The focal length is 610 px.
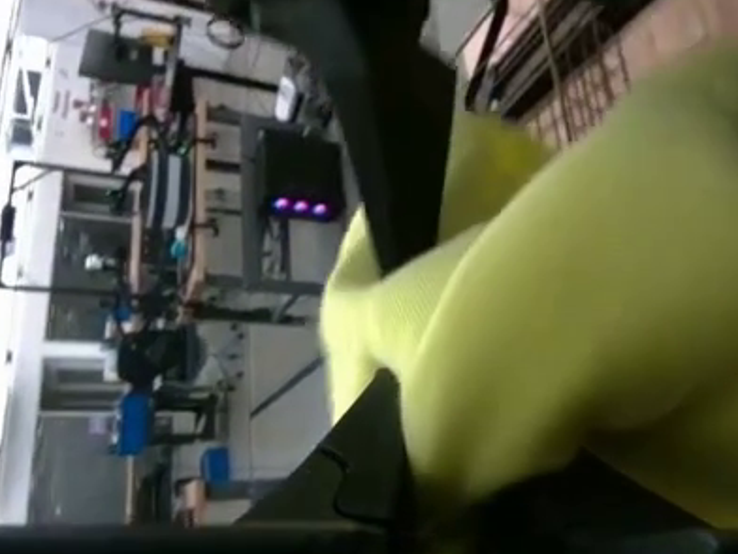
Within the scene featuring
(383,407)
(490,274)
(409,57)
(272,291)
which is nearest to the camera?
(490,274)

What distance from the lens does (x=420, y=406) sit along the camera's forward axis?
7.0 centimetres

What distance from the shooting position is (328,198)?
11.659 ft

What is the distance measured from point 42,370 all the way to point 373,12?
4620mm

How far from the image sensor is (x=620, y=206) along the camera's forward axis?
6.7 cm

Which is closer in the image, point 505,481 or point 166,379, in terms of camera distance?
point 505,481

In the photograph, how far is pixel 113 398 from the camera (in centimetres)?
421.3

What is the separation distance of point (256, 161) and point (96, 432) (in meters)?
2.18

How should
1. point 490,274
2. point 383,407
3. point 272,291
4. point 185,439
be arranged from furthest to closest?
point 185,439, point 272,291, point 383,407, point 490,274

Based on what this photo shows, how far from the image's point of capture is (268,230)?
12.022 feet

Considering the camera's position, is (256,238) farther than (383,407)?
Yes

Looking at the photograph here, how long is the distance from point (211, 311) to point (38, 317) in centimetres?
138.6

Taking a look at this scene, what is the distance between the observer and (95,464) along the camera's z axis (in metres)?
4.05

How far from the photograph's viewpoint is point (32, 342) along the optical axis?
4.16 metres

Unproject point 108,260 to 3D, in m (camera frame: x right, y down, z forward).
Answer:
(-1.780, -0.106, 4.206)

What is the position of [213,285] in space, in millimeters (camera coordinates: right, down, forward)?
(-874, 50, 3460)

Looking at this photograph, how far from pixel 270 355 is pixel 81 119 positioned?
2111 millimetres

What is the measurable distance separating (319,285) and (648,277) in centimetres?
350.5

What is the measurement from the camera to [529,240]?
6.6 cm

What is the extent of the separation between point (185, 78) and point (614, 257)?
14.119ft

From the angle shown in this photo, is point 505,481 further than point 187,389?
No

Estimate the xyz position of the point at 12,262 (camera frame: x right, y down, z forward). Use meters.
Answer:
(-2.374, -0.091, 4.099)

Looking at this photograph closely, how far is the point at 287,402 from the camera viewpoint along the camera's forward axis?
4.11m
